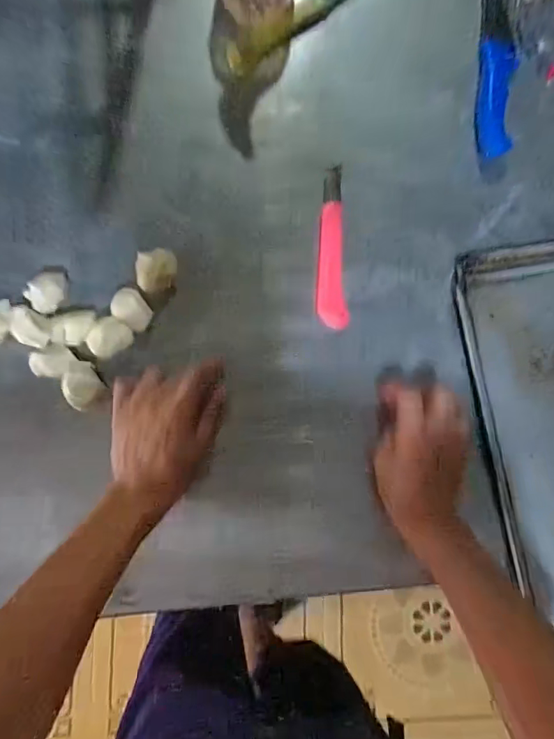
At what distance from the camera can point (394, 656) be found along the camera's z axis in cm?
123.5

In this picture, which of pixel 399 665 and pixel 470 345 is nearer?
pixel 470 345

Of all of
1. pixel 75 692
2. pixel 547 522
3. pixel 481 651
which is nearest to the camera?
pixel 481 651

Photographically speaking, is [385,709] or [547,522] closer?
[547,522]

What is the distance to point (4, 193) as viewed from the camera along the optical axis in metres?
0.492

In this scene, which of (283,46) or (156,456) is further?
(283,46)

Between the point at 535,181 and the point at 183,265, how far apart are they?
405mm

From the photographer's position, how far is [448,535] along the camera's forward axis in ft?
1.395

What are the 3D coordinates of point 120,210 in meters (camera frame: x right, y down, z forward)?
(-0.167, -0.169, 0.503)

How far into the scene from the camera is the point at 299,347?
0.508 m

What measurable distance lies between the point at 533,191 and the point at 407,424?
0.312 meters

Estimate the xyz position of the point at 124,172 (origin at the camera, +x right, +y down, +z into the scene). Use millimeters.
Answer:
(-163, -210, 505)

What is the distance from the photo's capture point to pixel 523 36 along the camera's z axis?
1.773 feet

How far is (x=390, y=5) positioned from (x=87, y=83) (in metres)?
0.355

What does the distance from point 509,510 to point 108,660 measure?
3.745 ft

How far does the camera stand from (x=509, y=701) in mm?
361

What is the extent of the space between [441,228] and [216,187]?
0.251m

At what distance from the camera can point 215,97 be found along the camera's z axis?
0.515m

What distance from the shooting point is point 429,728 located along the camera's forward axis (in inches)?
46.63

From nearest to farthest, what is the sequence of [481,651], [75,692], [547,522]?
[481,651] → [547,522] → [75,692]

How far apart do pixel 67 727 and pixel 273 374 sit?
123.8 cm

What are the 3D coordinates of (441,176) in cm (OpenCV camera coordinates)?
(18.4, -21.6, 52.9)

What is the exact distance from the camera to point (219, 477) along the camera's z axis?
50.0 centimetres
